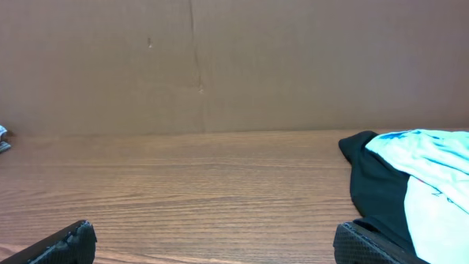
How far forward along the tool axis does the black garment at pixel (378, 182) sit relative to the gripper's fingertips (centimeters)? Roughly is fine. 25 cm
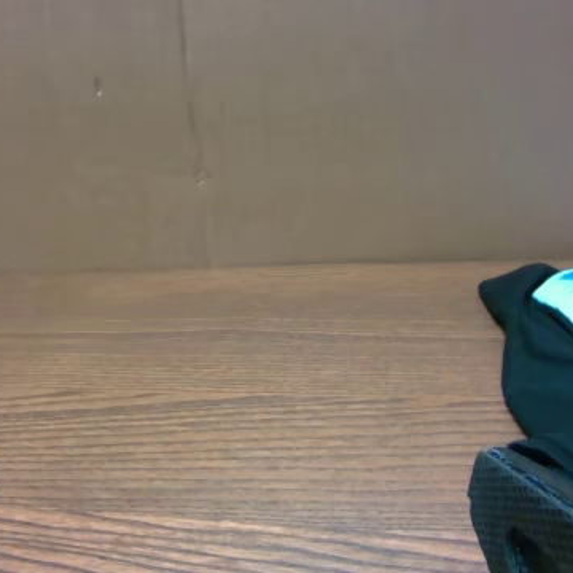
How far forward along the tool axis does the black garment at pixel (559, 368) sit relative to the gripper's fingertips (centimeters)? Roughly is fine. 25 cm
